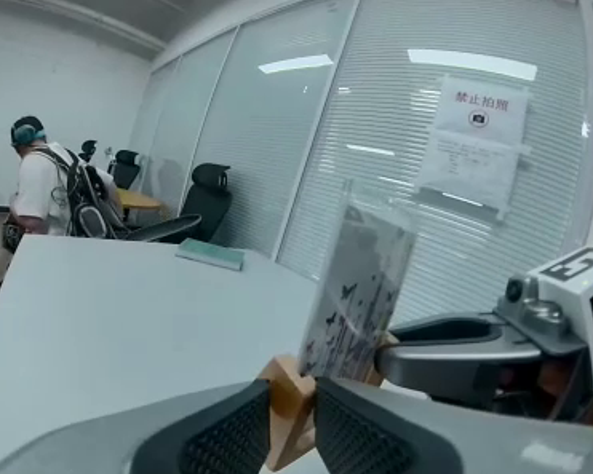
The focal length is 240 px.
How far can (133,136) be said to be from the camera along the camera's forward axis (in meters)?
3.170

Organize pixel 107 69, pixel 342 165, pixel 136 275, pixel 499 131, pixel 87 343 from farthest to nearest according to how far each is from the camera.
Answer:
pixel 107 69, pixel 342 165, pixel 499 131, pixel 136 275, pixel 87 343

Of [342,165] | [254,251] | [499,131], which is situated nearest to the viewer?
[499,131]

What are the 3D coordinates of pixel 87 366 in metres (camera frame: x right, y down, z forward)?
(-0.319, 0.188, 0.265)

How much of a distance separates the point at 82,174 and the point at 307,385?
126.5 centimetres

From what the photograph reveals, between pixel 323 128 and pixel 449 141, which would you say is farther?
pixel 323 128

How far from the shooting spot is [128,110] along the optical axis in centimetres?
315.0

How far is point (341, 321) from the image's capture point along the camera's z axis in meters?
0.112

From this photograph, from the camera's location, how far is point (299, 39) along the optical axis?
1.303m

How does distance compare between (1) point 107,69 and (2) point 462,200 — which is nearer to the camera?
(2) point 462,200

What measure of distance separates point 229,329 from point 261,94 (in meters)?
1.463

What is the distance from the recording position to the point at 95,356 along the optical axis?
0.289m

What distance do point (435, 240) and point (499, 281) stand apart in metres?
0.268

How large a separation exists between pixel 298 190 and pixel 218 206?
50.5 centimetres

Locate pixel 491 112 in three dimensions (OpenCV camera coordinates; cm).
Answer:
(71.2, -47.7, 70.5)

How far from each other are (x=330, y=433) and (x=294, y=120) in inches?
53.79

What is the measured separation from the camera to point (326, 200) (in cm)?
109.3

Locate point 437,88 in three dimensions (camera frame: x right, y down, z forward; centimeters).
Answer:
(56.4, -61.6, 83.0)

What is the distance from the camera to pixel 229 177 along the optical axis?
1.535m

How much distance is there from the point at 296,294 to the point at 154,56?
4.525 meters

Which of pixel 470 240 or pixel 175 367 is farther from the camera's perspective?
pixel 470 240

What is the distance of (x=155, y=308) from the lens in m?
0.481

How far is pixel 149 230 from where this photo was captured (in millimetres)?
1084
